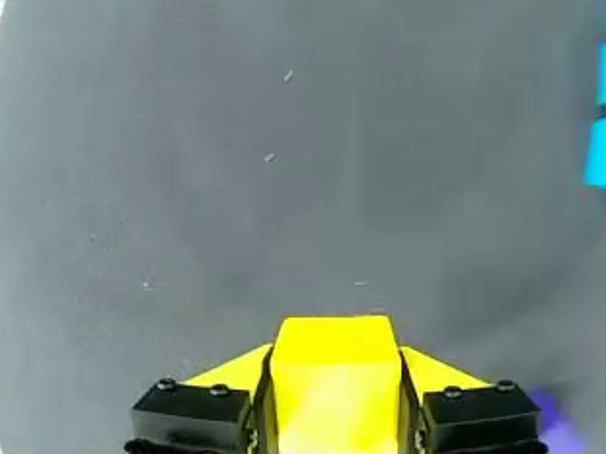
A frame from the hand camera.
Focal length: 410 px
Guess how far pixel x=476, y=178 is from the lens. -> Approximately 15.5 cm.
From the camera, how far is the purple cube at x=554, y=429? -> Approximately 13.6 cm.
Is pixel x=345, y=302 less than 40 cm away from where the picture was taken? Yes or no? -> Yes.
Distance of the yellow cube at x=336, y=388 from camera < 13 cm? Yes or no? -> Yes.
